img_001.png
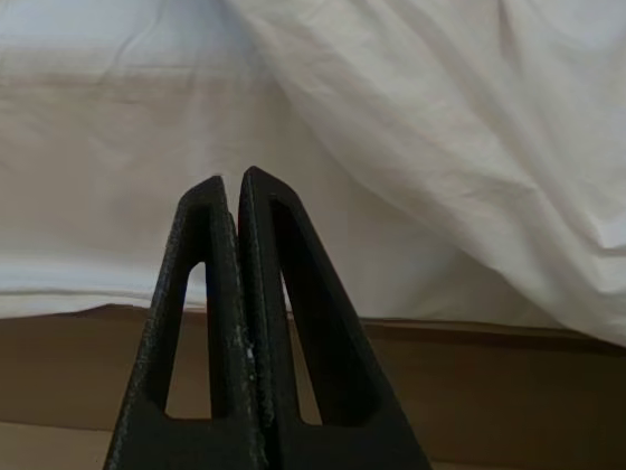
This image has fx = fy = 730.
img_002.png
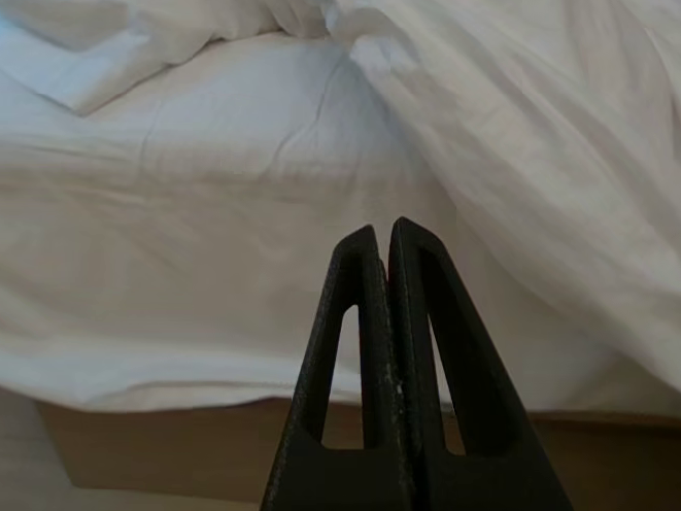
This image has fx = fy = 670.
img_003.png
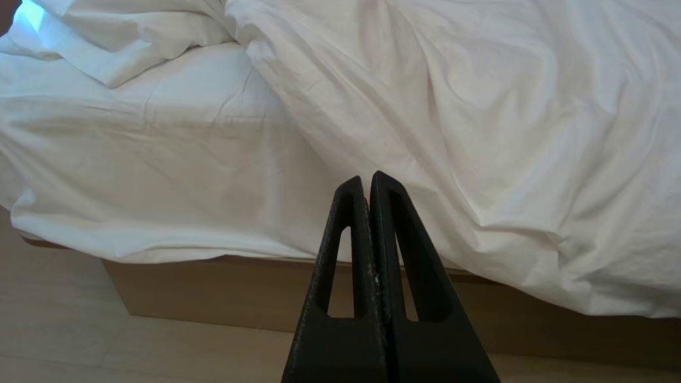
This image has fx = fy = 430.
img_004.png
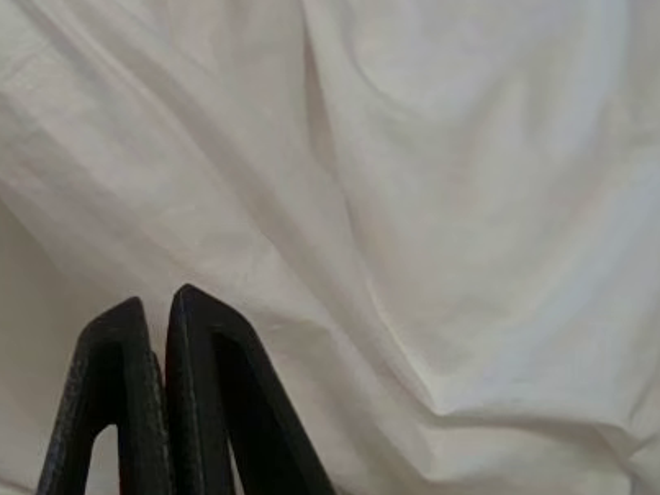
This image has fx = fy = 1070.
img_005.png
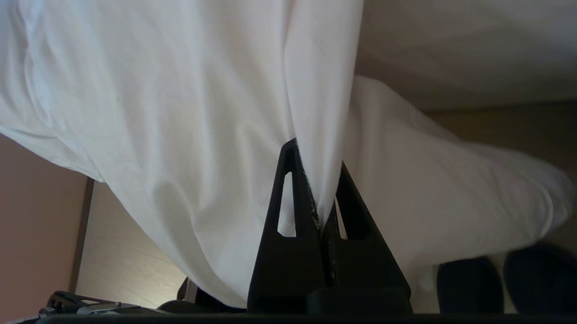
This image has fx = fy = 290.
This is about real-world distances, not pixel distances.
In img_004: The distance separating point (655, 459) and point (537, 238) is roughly 10.0 centimetres.
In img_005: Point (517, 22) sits 23.5 centimetres from the camera.
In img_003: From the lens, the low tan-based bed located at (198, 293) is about 83.4 centimetres away.
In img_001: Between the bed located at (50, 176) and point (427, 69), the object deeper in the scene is the bed located at (50, 176).
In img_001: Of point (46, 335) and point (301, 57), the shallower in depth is point (301, 57).
